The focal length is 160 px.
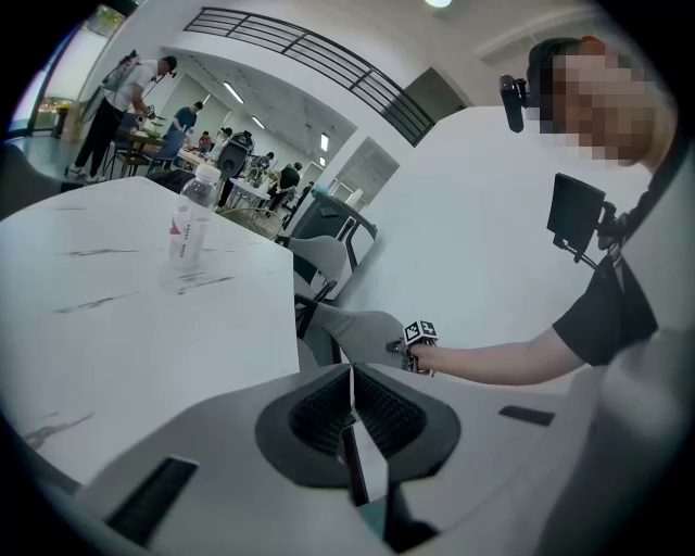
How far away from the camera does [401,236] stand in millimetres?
1404

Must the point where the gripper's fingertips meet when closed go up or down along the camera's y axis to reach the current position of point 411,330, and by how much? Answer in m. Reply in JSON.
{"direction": "down", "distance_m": 0.108}

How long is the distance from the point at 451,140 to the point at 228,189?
2.980 m

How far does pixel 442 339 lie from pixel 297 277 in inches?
38.28

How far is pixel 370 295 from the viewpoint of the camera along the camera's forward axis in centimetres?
134.1

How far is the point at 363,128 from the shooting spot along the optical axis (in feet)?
6.786

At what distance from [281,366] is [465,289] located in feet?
2.762

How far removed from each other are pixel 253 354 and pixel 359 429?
0.948 meters

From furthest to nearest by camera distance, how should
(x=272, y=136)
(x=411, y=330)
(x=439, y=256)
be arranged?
1. (x=272, y=136)
2. (x=439, y=256)
3. (x=411, y=330)

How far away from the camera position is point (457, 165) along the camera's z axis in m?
1.165

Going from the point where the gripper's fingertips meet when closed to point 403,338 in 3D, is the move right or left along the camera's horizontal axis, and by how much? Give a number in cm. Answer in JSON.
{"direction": "right", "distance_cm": 16.8}

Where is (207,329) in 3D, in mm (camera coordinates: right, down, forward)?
(-214, 76, 197)

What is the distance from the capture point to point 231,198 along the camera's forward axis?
2190 mm

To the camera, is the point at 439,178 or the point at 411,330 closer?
the point at 411,330

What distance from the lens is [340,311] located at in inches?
29.00

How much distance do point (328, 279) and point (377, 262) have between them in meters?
0.574

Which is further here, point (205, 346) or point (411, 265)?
point (411, 265)

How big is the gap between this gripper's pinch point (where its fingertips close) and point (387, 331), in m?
0.610

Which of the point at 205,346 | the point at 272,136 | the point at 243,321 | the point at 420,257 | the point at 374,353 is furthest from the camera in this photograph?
the point at 272,136

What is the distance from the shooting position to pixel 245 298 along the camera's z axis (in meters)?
0.299

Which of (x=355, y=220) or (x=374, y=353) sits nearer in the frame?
(x=374, y=353)

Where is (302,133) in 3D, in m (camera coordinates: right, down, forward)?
(-1.298, -4.060, 3.550)

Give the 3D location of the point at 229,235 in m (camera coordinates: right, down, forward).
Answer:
(-0.371, -0.138, 0.433)

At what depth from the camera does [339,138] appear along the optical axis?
2.911m

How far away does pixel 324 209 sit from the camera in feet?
3.977

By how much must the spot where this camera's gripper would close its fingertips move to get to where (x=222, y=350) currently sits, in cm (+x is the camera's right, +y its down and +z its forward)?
(-19.1, 4.9, 8.1)

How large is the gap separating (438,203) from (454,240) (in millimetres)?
488
